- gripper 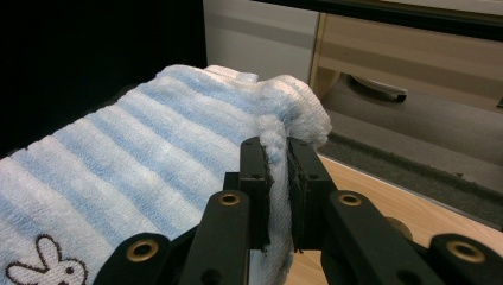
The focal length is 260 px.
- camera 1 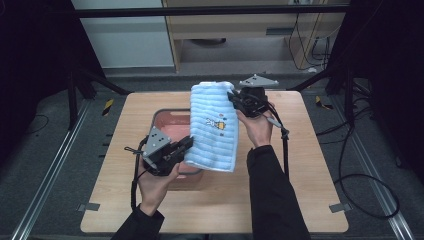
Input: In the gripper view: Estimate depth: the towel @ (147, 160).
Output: 0.123 m
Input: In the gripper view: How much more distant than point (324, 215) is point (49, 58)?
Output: 0.937 m
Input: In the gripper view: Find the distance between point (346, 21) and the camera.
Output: 1.173 m
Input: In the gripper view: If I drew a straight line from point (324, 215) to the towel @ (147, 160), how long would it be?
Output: 0.087 m
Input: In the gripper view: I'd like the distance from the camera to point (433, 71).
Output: 1.100 m
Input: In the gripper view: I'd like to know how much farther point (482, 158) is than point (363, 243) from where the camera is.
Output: 1.237 m
